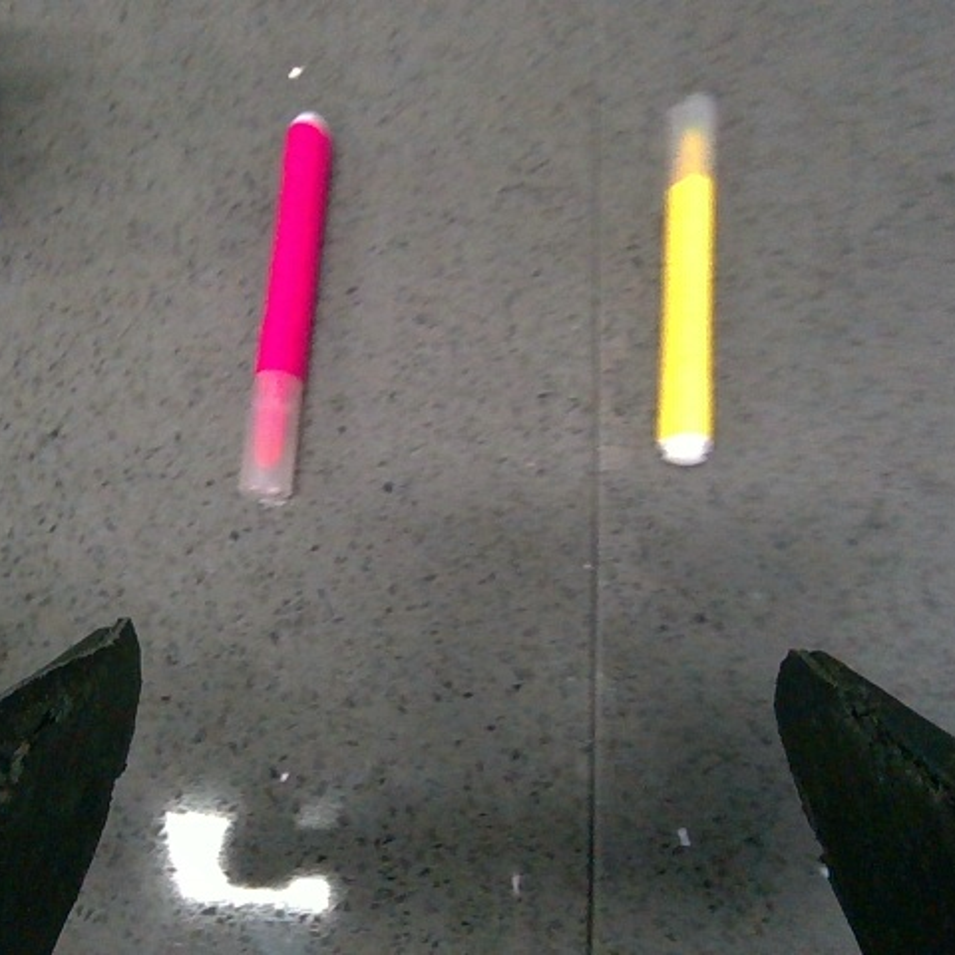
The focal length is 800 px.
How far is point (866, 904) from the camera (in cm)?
8.4
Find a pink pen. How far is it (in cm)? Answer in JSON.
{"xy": [305, 174], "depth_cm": 26.0}
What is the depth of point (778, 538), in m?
0.235
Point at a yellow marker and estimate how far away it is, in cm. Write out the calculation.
Position in the image: (685, 388)
Endpoints: (664, 279), (714, 279)
Apparent size = 714 - 664 = 50 px
True size ≈ 1.5 cm
Depth = focal length × true size / apparent size = 800 × 1.5 / 50 = 24.0 cm
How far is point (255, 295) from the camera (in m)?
0.256
